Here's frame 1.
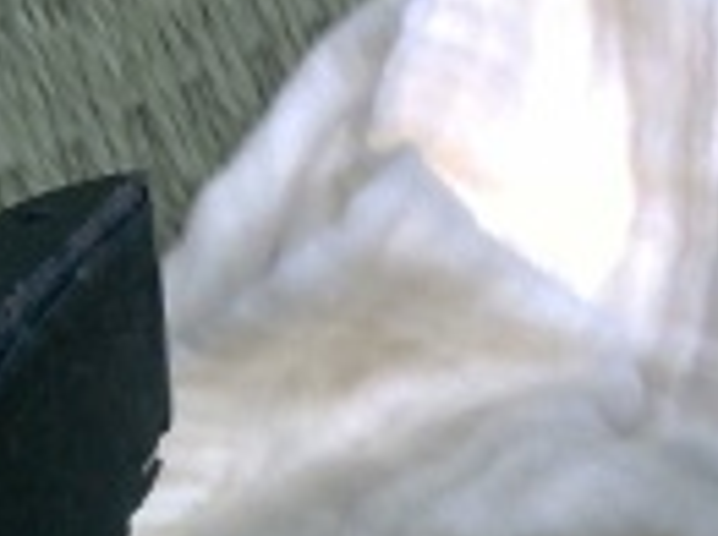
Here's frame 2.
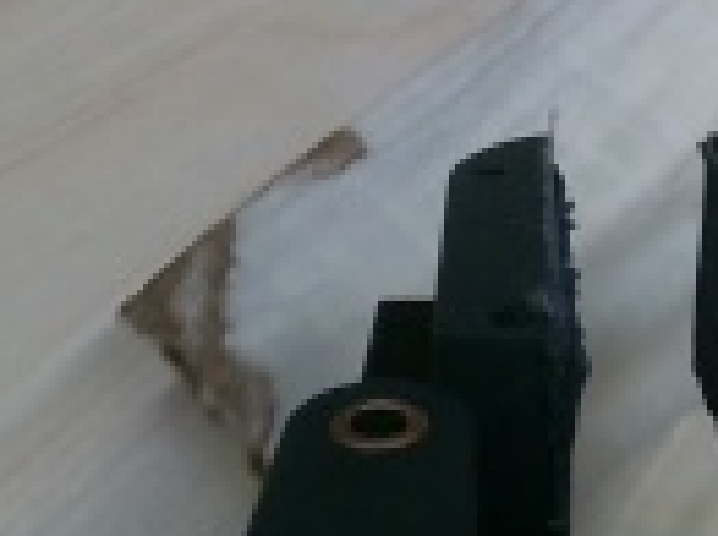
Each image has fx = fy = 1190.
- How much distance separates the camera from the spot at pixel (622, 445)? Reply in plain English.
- The spot at pixel (622, 445) sits about 16.0 cm away.
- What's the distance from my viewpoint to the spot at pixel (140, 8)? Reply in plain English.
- Close to 20.1 cm.
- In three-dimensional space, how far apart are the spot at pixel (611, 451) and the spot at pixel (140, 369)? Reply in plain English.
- About 6.5 cm.
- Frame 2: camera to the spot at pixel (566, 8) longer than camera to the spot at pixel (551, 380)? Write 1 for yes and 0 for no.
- 1
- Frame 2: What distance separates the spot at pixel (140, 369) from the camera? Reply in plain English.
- That's 17.1 cm.
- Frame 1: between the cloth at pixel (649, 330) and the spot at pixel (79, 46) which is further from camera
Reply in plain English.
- That would be the spot at pixel (79, 46).
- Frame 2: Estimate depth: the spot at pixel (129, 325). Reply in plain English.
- Depth: 17.3 cm.
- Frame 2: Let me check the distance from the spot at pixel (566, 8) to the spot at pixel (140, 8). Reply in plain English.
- I get 7.2 cm.
